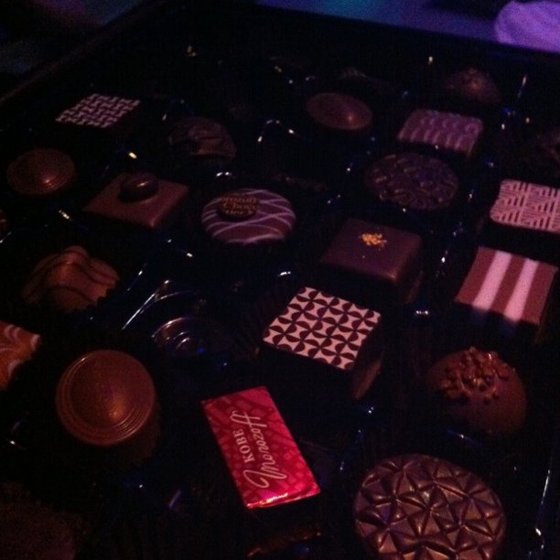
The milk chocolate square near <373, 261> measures 2 cm across.
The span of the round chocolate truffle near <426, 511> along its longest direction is 4 cm.
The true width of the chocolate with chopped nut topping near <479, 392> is 3 cm.
